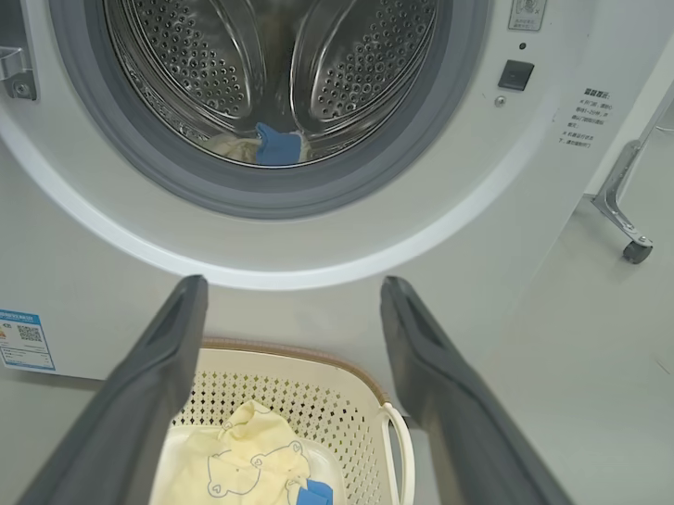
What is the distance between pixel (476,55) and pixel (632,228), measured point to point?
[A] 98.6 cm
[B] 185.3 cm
A
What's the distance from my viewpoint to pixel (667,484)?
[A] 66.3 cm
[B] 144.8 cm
A
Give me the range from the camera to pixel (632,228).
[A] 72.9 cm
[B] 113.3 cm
B
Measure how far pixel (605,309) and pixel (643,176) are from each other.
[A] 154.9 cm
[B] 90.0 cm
B
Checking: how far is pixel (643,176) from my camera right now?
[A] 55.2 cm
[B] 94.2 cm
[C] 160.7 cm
C
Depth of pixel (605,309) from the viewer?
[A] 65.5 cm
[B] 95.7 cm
B
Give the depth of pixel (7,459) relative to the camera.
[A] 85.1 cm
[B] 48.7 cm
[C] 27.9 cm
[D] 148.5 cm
B
